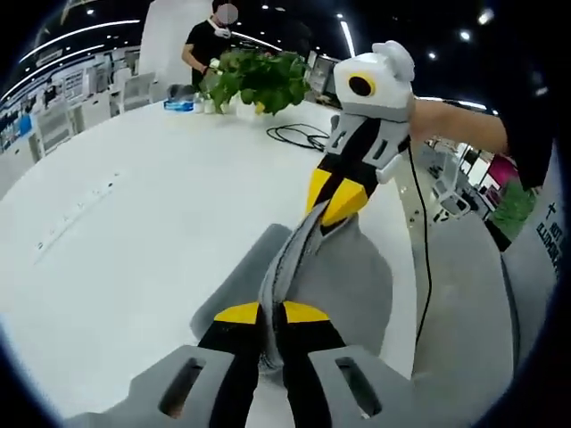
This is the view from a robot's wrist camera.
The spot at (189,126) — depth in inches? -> The spot at (189,126) is at a depth of 19.9 in.
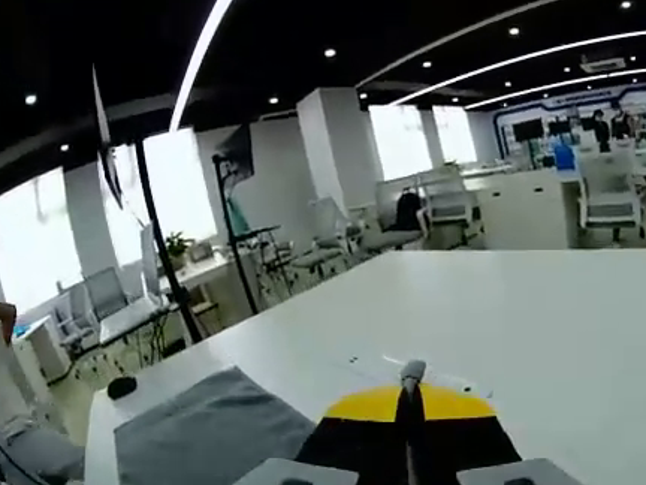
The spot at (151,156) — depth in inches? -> The spot at (151,156) is at a depth of 165.3 in.
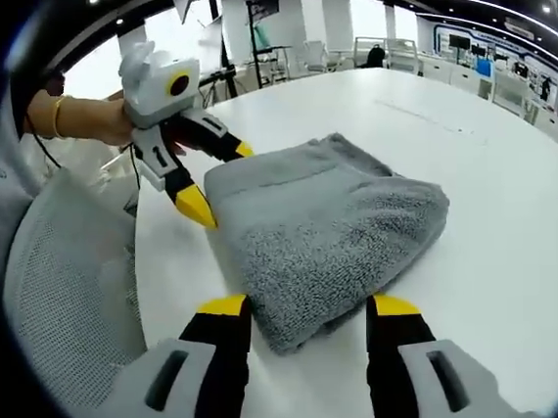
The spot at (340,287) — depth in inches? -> The spot at (340,287) is at a depth of 4.1 in.
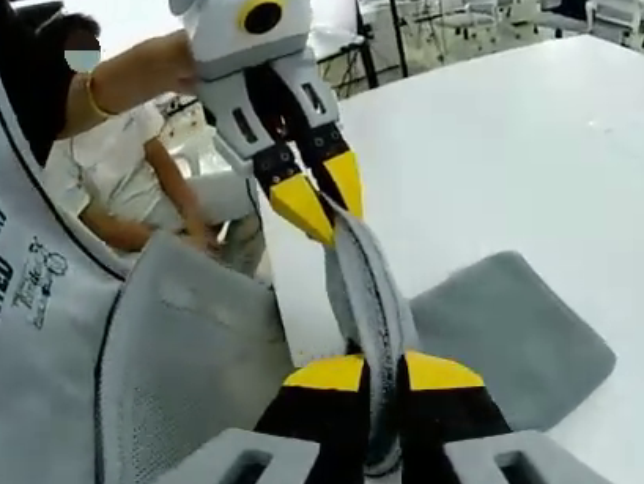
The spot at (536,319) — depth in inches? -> The spot at (536,319) is at a depth of 10.8 in.
